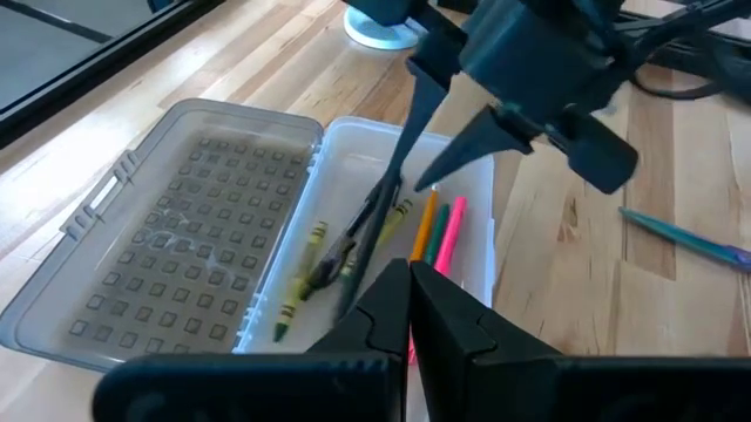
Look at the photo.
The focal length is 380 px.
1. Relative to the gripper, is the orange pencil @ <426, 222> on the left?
No
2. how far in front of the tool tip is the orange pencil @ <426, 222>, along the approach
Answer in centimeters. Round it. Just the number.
18
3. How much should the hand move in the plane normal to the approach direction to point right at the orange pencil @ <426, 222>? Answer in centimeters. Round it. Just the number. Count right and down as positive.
[3, 5]
